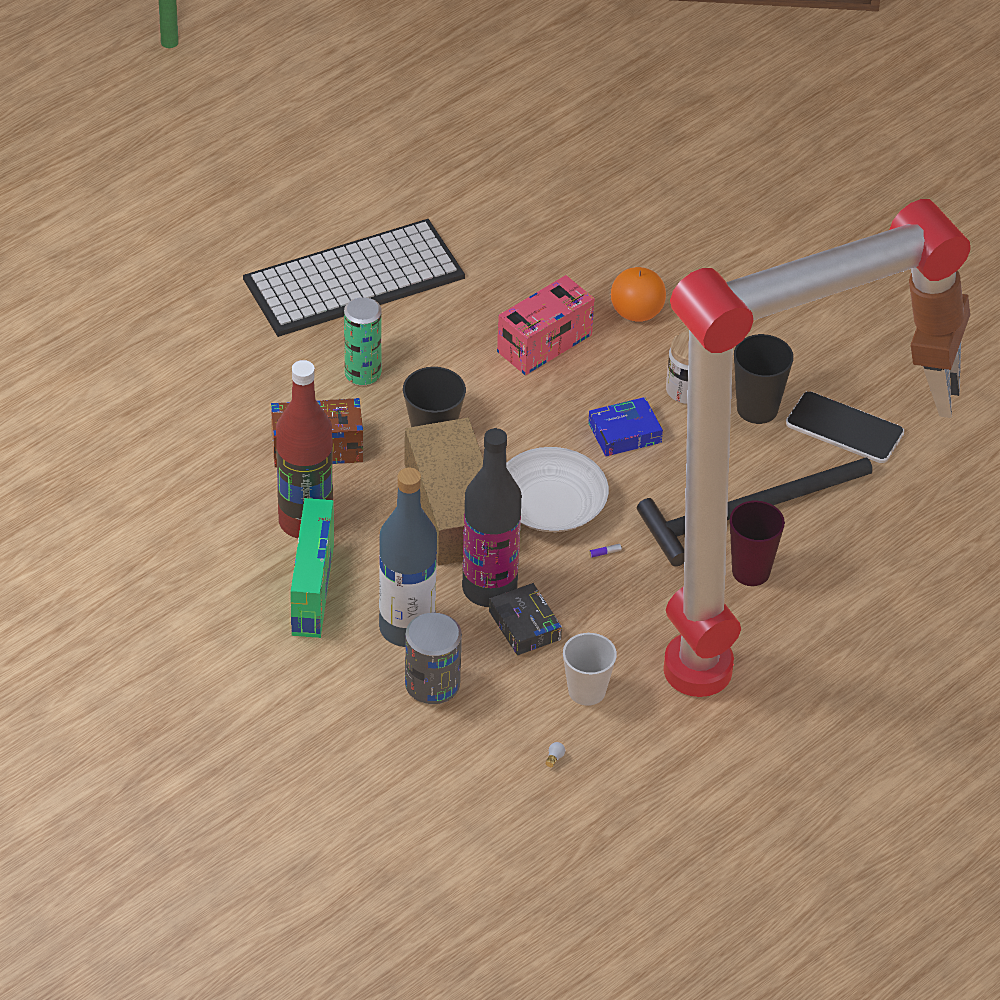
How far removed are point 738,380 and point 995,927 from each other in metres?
0.936

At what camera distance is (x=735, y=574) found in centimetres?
500.7

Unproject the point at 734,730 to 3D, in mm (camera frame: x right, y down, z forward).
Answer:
(312, 306, 4837)

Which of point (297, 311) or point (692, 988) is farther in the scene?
point (297, 311)

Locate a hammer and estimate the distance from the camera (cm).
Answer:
[770,495], 508.9 cm

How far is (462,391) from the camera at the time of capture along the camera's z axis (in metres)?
5.142

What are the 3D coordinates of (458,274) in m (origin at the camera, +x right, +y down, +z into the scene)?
(-0.061, -0.333, 5.382)

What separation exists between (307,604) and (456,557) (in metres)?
0.250

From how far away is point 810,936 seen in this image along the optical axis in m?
4.617

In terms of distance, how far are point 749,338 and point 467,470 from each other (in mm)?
464

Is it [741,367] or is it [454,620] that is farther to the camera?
[741,367]

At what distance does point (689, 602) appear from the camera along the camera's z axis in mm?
4765

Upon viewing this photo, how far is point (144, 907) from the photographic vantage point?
4618 mm

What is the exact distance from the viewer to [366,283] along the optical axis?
535.9cm

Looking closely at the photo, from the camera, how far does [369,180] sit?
5.533m

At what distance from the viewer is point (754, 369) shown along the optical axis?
5.219 meters

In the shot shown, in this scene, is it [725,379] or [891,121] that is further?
[891,121]

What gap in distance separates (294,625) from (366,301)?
0.528 metres
